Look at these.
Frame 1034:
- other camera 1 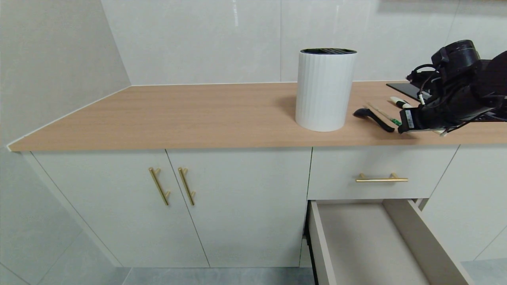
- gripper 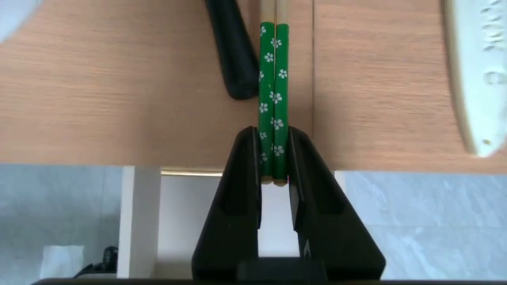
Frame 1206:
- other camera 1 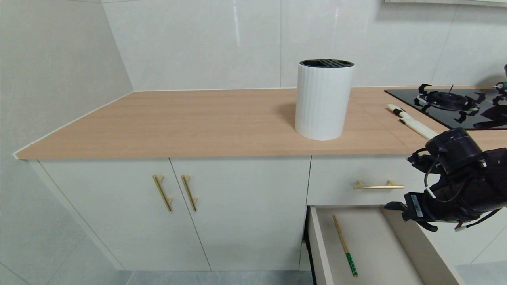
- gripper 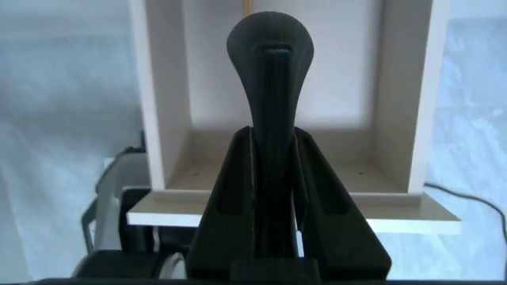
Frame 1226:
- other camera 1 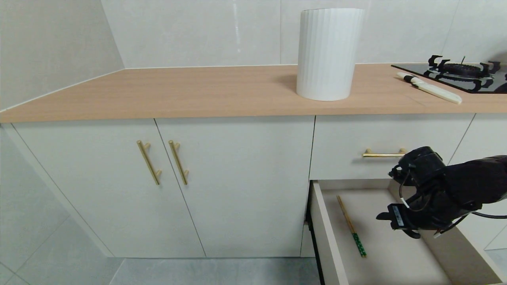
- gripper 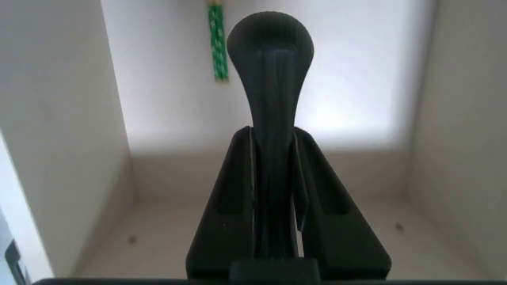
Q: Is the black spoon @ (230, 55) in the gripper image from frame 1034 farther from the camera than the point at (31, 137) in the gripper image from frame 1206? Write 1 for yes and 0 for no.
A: 0
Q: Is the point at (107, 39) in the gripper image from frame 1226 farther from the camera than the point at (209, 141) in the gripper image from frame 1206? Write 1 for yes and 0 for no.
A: 0
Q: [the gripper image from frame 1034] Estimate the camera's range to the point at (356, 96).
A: 143 millimetres
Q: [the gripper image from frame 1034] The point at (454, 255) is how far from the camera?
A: 947 millimetres
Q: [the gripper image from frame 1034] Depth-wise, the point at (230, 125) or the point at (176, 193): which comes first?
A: The point at (230, 125)
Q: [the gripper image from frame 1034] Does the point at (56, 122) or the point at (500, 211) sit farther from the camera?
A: The point at (500, 211)
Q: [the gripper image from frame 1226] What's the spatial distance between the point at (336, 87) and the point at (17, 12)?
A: 277 millimetres
